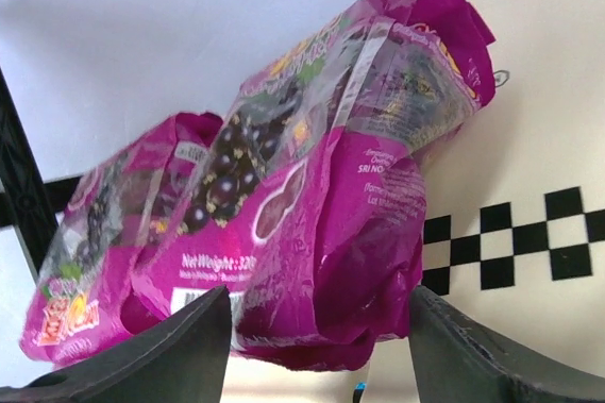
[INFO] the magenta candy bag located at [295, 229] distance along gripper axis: 8mm
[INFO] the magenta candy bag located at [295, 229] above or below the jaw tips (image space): above
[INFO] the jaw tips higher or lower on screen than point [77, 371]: higher
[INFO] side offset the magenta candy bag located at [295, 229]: left 7mm
